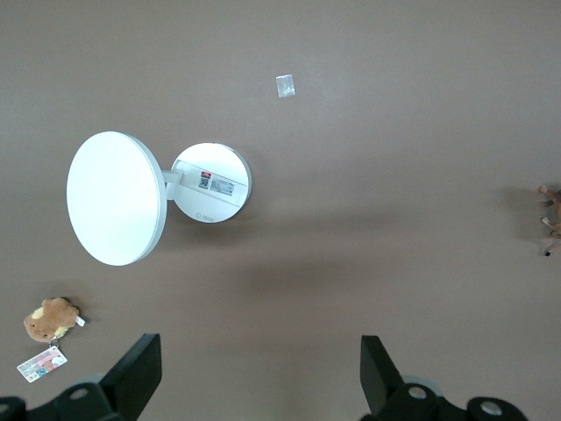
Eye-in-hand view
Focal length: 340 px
Need the farther of pixel column 411, row 36 and pixel column 172, row 388 from the camera. Pixel column 172, row 388.
Do you think pixel column 429, row 14 or pixel column 512, row 315 is closer to the camera? That would be pixel column 429, row 14.
What is the Euclidean distance between pixel column 429, row 14 and pixel column 435, row 139? (in centimetres) About 17.4 cm apart.
How far is pixel column 461, row 377 from me, looking through this camera? (in centimetres) The camera is 57.4 cm from pixel column 461, row 377.
Is pixel column 435, row 139 more distant from the camera than 40 cm? Write 1 for yes and 0 for no. 1
Tell me the distance from the viewpoint to pixel column 248, row 183. (in centimetres) It's about 49.8 cm away.
